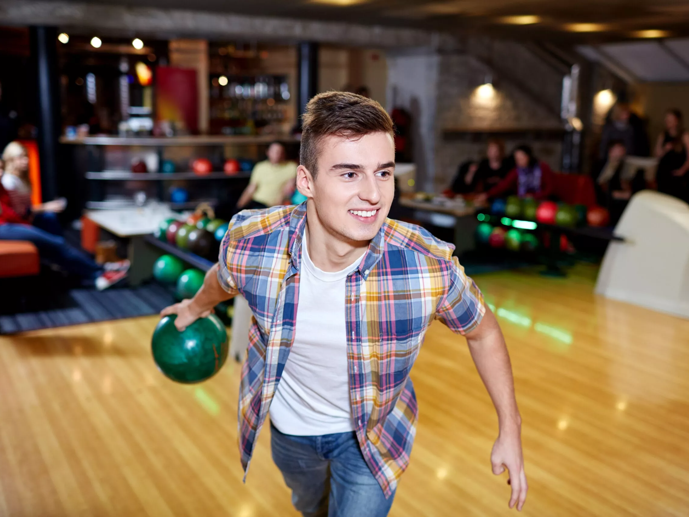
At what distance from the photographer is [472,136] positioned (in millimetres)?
10504

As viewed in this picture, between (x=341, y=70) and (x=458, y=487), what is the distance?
1147 centimetres

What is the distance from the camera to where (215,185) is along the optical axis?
30.3 feet

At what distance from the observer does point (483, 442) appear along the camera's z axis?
3144 millimetres

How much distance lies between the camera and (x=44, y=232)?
553 cm

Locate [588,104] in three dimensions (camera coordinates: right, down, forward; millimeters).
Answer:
(4283, -2699, 12020)

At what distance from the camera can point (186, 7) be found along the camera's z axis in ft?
25.9

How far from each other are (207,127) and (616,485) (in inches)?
439

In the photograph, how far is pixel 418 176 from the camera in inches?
411

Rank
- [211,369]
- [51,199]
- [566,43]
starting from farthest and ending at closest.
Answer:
[566,43] → [51,199] → [211,369]

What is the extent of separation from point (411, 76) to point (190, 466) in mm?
8372

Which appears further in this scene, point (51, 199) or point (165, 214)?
point (51, 199)

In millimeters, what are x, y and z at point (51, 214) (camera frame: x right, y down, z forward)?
(-2493, -376, 5927)

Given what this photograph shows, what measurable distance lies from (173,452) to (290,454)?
1465mm

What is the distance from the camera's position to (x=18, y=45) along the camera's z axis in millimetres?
12152

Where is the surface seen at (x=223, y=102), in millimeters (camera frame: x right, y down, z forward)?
(-2264, -2908, 12931)

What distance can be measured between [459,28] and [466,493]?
306 inches

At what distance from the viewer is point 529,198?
6.38m

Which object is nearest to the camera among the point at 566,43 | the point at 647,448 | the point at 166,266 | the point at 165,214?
the point at 647,448

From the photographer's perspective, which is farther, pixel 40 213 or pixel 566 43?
pixel 566 43

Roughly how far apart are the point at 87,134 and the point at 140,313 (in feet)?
16.0

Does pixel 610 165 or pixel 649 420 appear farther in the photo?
pixel 610 165

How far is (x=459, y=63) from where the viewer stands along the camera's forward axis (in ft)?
33.4
